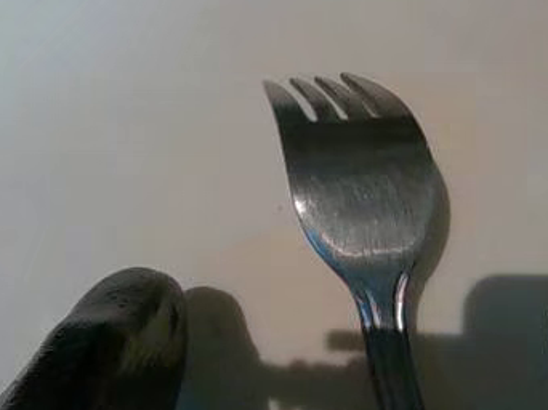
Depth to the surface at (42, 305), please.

11.1 centimeters.

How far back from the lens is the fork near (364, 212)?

11.8 centimeters.

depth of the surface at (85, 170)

12.8 centimeters.

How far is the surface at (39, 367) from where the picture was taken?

7.3 centimeters.

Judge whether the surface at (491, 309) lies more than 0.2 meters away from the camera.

No.

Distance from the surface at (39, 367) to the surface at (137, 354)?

1.2 centimeters.

